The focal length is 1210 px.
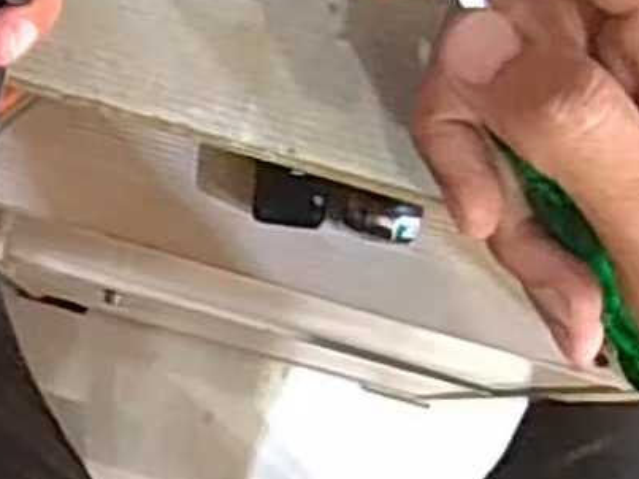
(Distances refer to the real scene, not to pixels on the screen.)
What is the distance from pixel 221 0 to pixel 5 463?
34.8cm

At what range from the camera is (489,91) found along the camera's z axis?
0.818ft

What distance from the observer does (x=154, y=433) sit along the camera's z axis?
1147 mm

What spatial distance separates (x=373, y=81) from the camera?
0.312 meters

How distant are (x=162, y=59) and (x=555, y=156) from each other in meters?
0.112

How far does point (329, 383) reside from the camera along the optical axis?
45.14 inches

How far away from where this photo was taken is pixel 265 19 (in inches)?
12.25

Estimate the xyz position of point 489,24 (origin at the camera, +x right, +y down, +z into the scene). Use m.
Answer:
(0.035, -0.045, 0.254)

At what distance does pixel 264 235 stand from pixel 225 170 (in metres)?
0.036

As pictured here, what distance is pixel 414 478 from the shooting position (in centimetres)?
112.6

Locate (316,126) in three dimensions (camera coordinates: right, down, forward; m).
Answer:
(-0.001, -0.029, 0.309)

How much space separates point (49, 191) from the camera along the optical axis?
56.6 cm

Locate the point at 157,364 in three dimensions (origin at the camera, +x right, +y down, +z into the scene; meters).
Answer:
(-0.156, 0.118, 1.148)

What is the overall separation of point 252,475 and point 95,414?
15.8cm

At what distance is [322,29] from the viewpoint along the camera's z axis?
31.3 cm

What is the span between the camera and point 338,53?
31.3cm
